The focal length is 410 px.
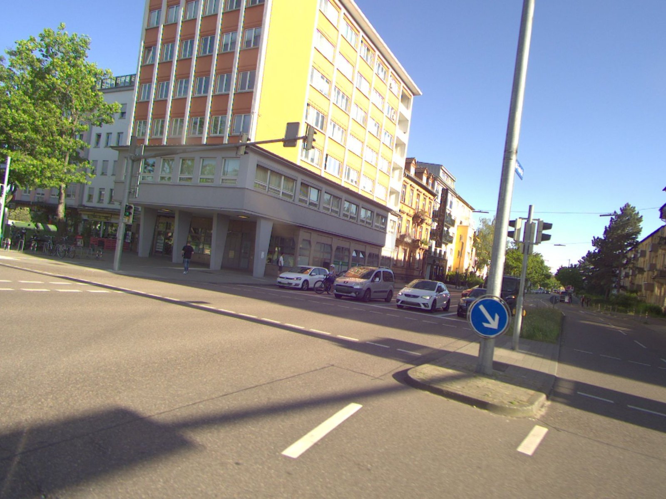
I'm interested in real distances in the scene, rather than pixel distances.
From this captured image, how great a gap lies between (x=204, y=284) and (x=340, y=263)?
1992cm

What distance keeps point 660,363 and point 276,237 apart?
26930 mm

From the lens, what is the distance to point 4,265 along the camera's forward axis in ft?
55.2

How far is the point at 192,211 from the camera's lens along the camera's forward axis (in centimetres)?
3106

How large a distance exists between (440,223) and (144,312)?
2155 inches

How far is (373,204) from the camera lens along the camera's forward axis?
4176cm

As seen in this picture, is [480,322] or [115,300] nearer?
[480,322]

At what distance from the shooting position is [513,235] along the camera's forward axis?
393 inches

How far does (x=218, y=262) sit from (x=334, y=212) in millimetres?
11043

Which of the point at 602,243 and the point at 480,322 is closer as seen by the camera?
the point at 480,322

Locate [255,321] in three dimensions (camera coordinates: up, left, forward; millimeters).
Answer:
(-1570, 1756, 9458)

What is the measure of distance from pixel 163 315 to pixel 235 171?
2025 cm

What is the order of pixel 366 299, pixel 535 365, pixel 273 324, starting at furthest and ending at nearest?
1. pixel 366 299
2. pixel 273 324
3. pixel 535 365

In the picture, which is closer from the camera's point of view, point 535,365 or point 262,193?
point 535,365

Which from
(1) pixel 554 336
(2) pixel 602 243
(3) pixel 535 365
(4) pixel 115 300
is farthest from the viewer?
(2) pixel 602 243

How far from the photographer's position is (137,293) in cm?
1212

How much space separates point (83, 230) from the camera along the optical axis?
48165 millimetres

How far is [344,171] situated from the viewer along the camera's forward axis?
122 ft

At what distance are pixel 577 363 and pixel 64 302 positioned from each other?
11.3 meters

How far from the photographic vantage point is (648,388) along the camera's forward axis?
7536 mm

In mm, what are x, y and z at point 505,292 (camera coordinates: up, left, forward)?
(-2289, -9635, 22194)

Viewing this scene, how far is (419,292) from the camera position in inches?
715

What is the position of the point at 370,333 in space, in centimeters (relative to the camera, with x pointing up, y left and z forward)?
(-193, -90, 973)
